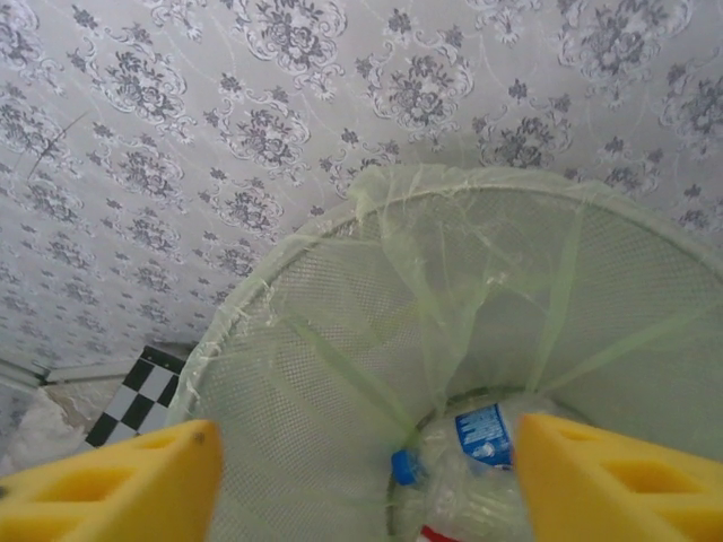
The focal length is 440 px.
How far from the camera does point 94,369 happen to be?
711 millimetres

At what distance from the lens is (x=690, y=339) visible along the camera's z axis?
191mm

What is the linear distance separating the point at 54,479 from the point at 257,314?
7.20 inches

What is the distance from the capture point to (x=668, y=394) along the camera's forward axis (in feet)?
0.76

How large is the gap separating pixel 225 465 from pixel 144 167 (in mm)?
249

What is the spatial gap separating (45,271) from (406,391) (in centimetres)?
43.0

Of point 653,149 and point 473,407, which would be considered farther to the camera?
point 473,407

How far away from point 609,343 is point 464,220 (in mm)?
119

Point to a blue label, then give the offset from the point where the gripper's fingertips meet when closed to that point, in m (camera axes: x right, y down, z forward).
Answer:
(484, 435), offset (0.101, 0.103, 0.278)

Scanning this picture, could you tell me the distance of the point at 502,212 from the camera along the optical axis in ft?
0.78

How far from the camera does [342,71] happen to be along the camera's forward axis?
27.6 cm

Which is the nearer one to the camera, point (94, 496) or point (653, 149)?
point (94, 496)

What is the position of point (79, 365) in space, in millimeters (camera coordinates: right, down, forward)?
(-473, 157, 730)

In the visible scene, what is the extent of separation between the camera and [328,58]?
26.9cm

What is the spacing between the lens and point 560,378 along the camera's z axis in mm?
353

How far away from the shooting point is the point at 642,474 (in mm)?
71

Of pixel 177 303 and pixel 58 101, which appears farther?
pixel 177 303

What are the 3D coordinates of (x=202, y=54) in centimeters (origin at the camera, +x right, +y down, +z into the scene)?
(-10.0, -13.5, 27.2)
